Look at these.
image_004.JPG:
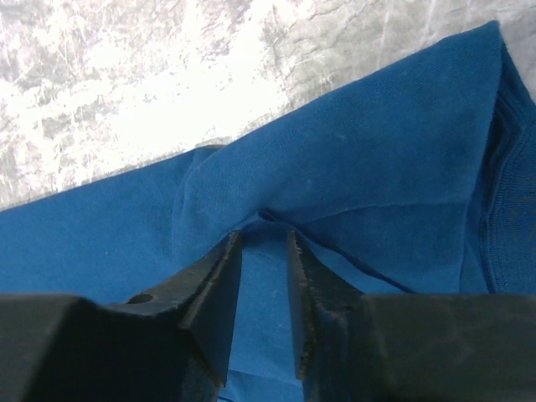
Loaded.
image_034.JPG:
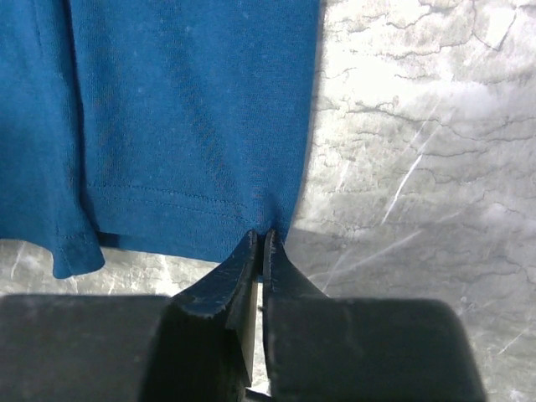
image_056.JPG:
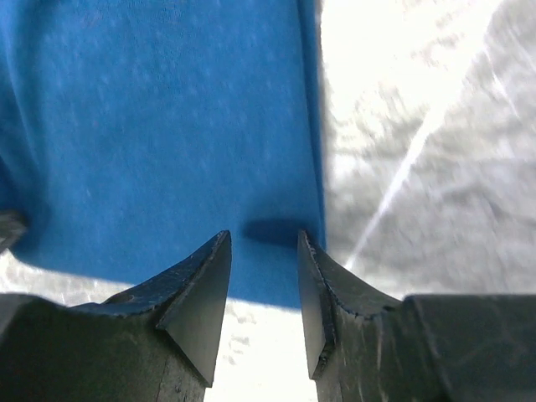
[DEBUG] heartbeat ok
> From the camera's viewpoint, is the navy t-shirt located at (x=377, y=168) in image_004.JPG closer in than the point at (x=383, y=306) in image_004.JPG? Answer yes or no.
no
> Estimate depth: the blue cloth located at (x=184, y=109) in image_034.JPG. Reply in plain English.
It's 0.142 meters away.
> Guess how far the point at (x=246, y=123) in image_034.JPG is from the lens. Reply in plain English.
Looks like 0.133 meters.
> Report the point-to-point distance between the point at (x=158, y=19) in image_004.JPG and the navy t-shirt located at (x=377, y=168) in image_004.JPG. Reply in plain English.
~0.126 meters
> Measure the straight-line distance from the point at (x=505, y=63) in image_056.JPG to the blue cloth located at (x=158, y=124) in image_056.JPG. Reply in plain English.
About 0.140 meters, straight-line.
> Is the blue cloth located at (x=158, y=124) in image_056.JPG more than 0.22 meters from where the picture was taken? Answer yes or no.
no
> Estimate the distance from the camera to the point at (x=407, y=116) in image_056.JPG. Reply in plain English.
It's 0.122 meters away.
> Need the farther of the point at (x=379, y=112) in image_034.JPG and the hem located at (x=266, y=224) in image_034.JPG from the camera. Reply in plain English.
The farther one is the hem located at (x=266, y=224) in image_034.JPG.
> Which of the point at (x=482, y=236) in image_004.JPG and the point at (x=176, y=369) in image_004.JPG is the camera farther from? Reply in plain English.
The point at (x=482, y=236) in image_004.JPG, by depth.
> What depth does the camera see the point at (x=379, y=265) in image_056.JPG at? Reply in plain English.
That's 0.149 meters.
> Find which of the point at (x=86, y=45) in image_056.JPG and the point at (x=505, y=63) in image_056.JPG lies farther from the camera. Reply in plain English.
The point at (x=86, y=45) in image_056.JPG.
